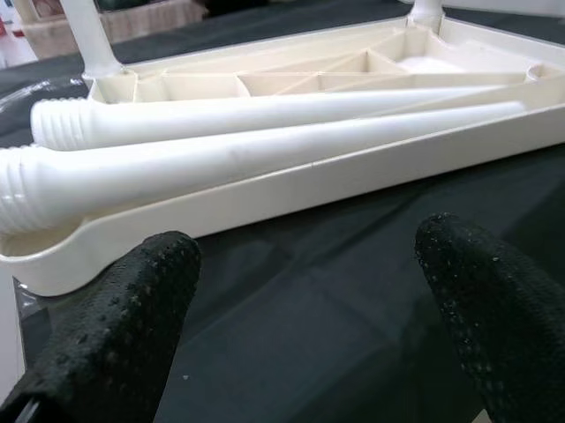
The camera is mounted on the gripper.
Input: What is the distance between the surface at <473, 377> and the surface at <502, 206>, measured point to point? I need it in mm. Number only.
Output: 203
Input: distance from camera to the surface at <455, 180>? I need it in mm. Number only.
Output: 267
Input: How far into the scene is the surface at <502, 206>, counting from the camera? I need it in mm. Number only.
Output: 244
Input: Does the surface at <204, 367> lie farther from the camera than the surface at <274, 209>? Write 1 for yes and 0 for no.
Output: 0
Input: Check whether the distance from the camera to the surface at <107, 55> is below 900 millimetres. Write 1 for yes and 0 for no.
Output: 1
Input: How far away does the surface at <473, 377> sit from the point where this was shot? I need it in mm. Number only.
Output: 77
